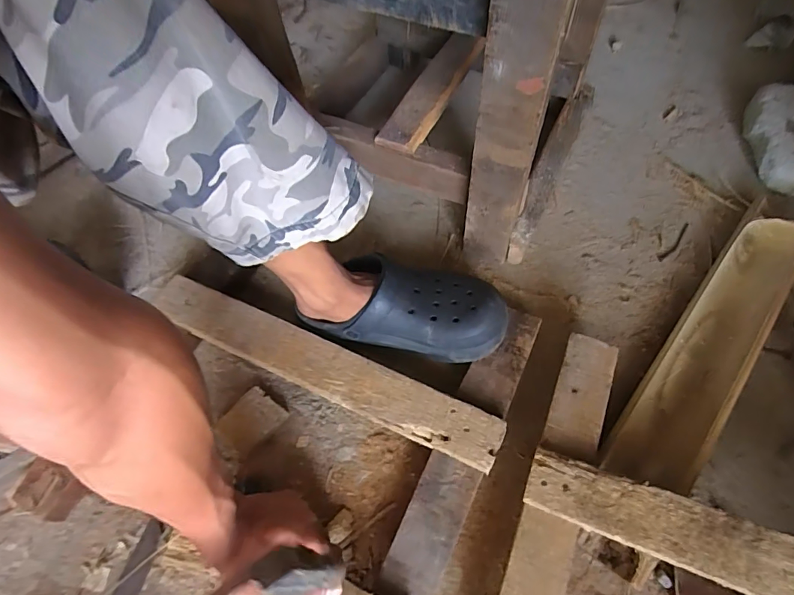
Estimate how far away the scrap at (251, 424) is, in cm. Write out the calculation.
Opposite edges: (275, 401), (221, 455)
Physical size ≈ 9.2 cm
Size in the image = sqrt((275 - 221)^2 + (455 - 401)^2) = 76 px
Focal length ≈ 430 px
Distance from the camera = focal length * physical size / size in the image = 430 * 9.2 / 76 = 52.1 cm
